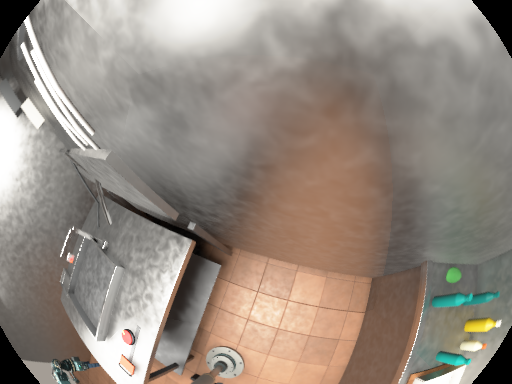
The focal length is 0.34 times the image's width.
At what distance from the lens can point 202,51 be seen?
189mm

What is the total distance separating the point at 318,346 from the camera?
107.1 centimetres

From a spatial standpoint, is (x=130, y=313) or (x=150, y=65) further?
(x=130, y=313)

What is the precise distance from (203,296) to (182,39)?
1.564 meters

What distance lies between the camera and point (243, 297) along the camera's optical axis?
4.758ft

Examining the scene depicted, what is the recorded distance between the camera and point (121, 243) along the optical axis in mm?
957

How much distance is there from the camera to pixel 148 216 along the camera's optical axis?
2.124m

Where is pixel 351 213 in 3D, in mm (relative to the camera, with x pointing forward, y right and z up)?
(445, 274, -62)

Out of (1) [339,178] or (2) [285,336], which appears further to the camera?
(2) [285,336]

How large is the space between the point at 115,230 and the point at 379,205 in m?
1.582

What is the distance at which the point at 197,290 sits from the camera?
4.145 ft

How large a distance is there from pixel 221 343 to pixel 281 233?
141.2 cm

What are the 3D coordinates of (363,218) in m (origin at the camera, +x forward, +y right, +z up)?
(0.445, 0.320, -0.079)

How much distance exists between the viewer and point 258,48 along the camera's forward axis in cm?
17.2

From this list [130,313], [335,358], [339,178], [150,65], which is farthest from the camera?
[335,358]

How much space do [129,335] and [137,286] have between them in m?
0.342

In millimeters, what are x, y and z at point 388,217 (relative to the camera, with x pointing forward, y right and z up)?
(394, 380, -73)

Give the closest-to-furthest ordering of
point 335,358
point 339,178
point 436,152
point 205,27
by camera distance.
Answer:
point 205,27
point 436,152
point 339,178
point 335,358

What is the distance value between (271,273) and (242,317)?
52.7 centimetres

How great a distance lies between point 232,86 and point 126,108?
13.21 inches

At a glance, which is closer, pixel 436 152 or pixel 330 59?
pixel 330 59

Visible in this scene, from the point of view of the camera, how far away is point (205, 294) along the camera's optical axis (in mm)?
1239

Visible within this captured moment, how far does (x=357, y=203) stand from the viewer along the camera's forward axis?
0.395 m
